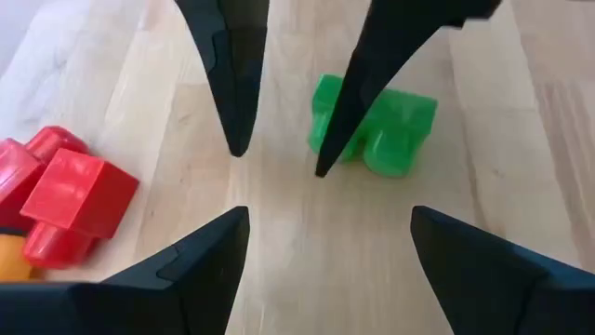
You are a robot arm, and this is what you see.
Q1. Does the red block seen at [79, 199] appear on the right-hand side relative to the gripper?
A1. no

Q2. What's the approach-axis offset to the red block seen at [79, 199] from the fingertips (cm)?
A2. 3.6 cm

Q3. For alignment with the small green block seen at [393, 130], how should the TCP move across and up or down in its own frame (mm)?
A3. 37 mm to the right, then 22 mm up

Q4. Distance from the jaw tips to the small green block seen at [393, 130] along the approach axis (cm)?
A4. 5.3 cm

